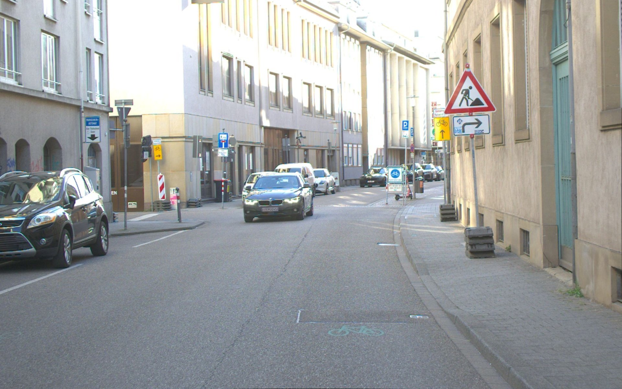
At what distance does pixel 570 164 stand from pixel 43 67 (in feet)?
54.3

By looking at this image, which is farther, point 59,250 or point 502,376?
point 59,250

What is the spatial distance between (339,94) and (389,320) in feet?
224

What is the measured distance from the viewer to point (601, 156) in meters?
11.4

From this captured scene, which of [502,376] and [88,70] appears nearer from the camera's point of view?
[502,376]

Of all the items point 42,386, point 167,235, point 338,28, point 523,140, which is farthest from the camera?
point 338,28

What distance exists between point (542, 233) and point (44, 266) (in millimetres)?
8749

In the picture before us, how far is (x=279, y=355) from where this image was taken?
9208 mm

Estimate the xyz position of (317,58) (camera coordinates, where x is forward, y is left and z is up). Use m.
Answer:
(72.80, -0.56, 8.57)

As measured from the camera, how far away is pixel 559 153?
14935mm

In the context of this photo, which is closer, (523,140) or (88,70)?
(523,140)

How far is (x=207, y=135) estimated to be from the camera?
156 ft

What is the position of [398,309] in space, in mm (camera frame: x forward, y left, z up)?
(12443, -1003, -1318)

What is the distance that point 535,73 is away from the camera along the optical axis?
1722 cm

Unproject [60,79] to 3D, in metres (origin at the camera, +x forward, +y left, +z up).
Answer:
(29.22, 6.53, 2.89)

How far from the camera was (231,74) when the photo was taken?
5335cm

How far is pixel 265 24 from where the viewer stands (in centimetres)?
6127

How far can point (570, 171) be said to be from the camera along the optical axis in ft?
48.6

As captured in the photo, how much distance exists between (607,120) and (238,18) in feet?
149

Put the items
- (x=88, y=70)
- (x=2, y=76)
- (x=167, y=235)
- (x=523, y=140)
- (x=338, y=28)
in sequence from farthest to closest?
(x=338, y=28) > (x=88, y=70) > (x=167, y=235) > (x=2, y=76) > (x=523, y=140)

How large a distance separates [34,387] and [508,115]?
13655mm

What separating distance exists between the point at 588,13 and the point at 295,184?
2474cm

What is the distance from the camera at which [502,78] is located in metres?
20.1
